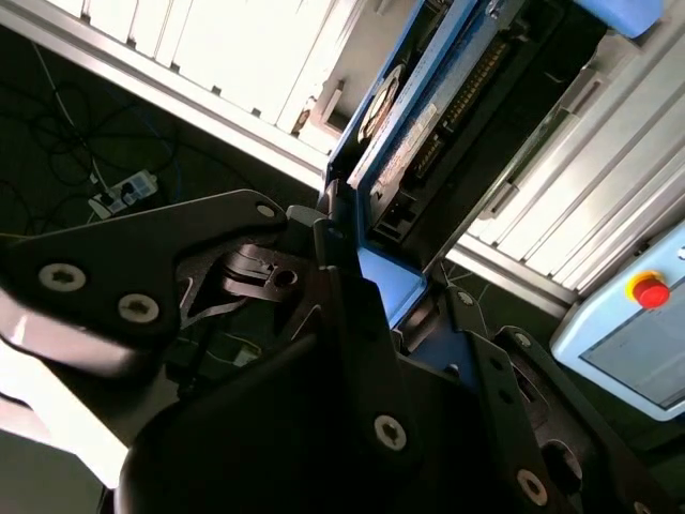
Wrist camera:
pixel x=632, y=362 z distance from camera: 48.9cm
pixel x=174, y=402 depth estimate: 6.8cm
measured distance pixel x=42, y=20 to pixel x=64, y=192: 116.2cm
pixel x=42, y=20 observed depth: 35.8cm
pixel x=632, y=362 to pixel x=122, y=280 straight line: 57.5cm
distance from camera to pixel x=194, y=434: 5.9cm
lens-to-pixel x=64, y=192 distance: 133.7cm
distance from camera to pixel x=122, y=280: 7.1cm
